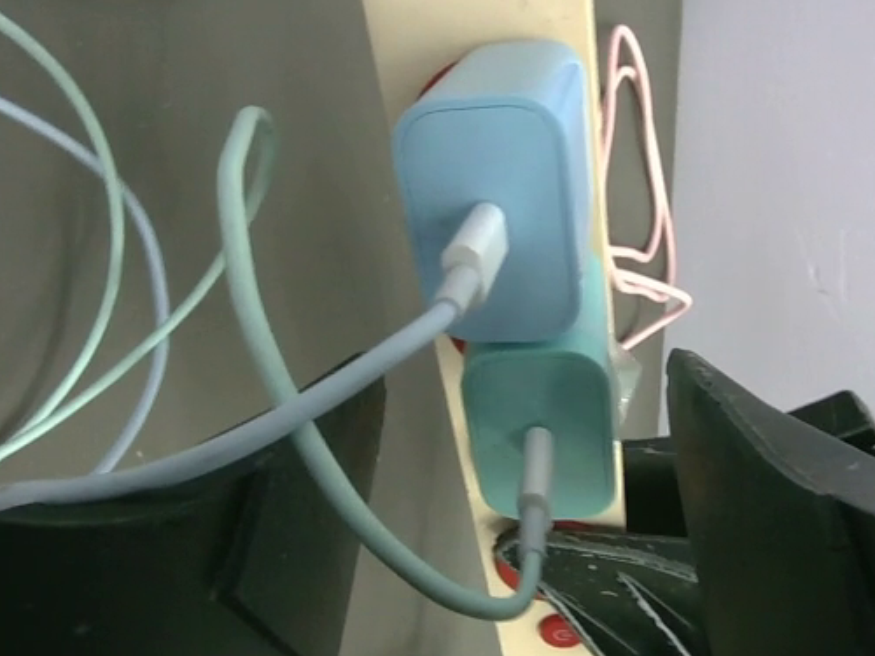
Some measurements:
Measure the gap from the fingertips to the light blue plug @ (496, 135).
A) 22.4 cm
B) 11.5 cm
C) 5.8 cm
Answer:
C)
